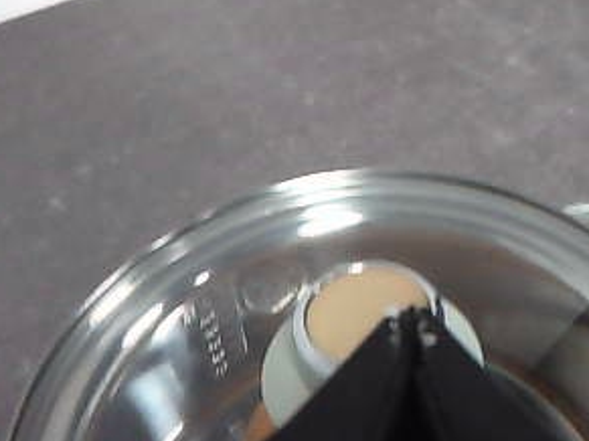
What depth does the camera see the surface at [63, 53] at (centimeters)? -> around 71.4 centimeters
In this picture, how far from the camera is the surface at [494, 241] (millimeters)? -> around 372 millimeters
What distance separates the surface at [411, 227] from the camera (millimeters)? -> around 383 millimeters
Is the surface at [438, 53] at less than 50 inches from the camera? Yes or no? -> yes
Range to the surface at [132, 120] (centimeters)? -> around 64.8 centimeters
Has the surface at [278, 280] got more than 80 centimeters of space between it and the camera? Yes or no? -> no
